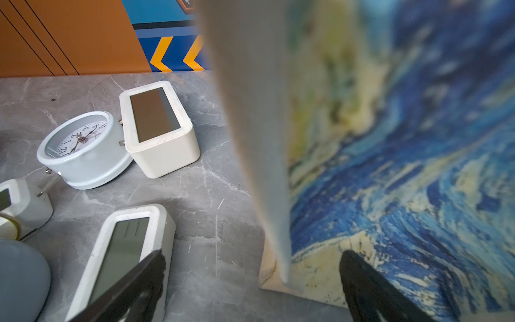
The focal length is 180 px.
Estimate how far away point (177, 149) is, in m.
0.210
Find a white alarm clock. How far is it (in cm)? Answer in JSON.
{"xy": [81, 150], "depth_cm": 19.3}
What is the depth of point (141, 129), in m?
0.212
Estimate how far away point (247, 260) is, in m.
0.162
